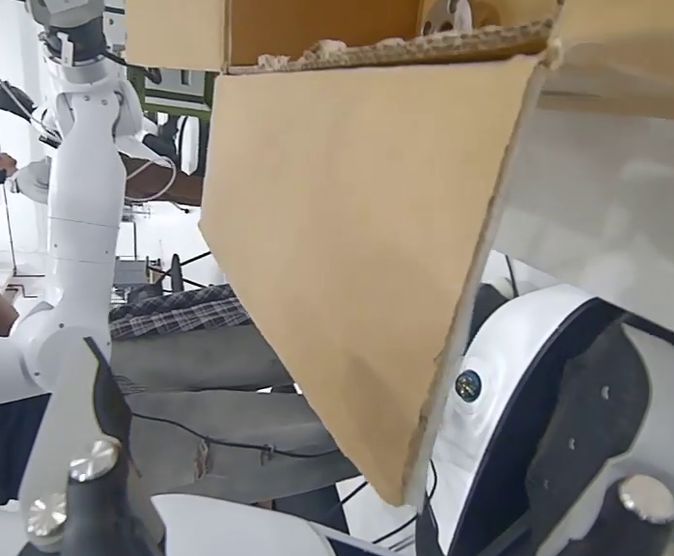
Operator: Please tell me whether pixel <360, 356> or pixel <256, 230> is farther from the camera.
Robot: pixel <256, 230>
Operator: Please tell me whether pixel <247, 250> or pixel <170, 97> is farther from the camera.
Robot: pixel <170, 97>
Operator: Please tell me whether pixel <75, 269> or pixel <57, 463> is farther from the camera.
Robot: pixel <75, 269>
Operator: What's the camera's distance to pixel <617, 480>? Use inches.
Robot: 2.8 in
